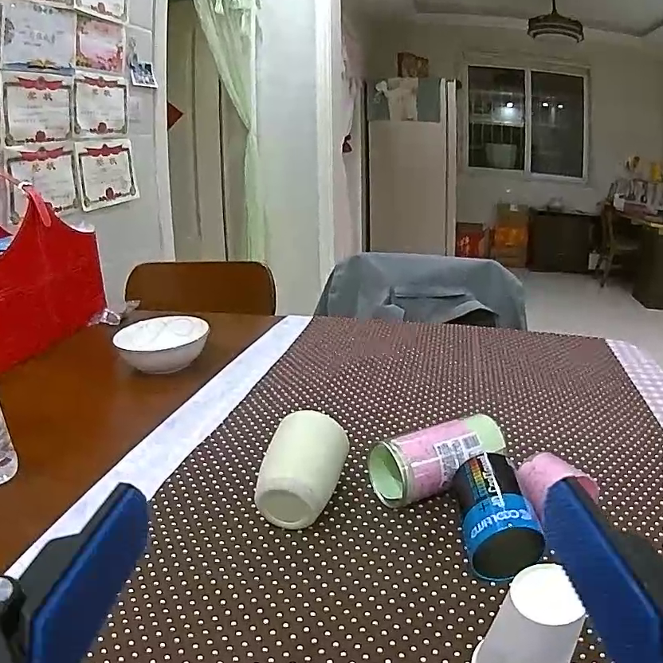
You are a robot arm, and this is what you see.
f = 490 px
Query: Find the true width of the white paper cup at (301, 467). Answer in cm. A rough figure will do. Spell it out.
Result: Seven centimetres
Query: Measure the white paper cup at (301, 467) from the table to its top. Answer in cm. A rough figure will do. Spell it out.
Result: Seven centimetres
